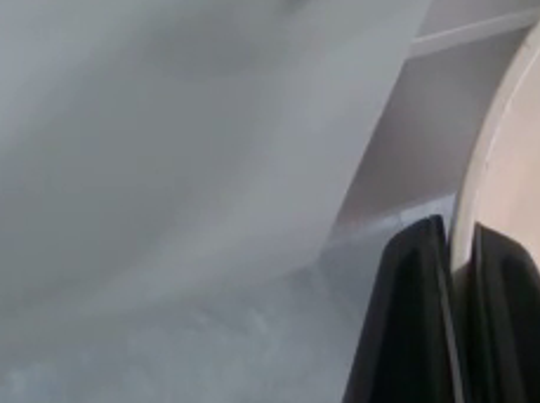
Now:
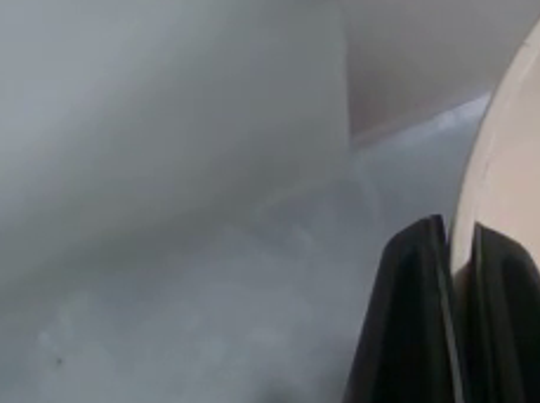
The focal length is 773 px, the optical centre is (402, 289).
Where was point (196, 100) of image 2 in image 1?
[236, 199]
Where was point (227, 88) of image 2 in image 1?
[264, 192]
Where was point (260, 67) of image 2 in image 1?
[295, 177]
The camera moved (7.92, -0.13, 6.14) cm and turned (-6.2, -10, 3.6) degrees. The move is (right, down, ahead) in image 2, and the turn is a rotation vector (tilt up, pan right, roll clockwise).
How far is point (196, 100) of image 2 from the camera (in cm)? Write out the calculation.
Match in image 1: (236, 199)
Lens distortion: small
Corrected for the turn = (236, 199) rotated by (6.2, 10, -3.6) degrees = (364, 122)
Shift in x = 364 − 196 = 168 px
Pixels from centre = 364 − 402 = -38 px
Depth = (focal length × move right − pixels from centre × move ahead) / shift = (773 × 7.92 − (-38) × 6.14) / 168 = (6122.16 − (-233.32)) / 168 = 6355.48 / 168 = 37.8 cm
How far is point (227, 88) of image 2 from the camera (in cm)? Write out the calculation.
Match in image 1: (264, 192)
Lens distortion: small
Corrected for the turn = (264, 192) rotated by (6.2, 10, -3.6) degrees = (391, 112)
Shift in x = 391 − 227 = 164 px
Pixels from centre = 391 − 402 = -11 px
Depth = (focal length × move right − pixels from centre × move ahead) / shift = (773 × 7.92 − (-11) × 6.14) / 164 = (6122.16 − (-67.54)) / 164 = 6189.7 / 164 = 37.7 cm
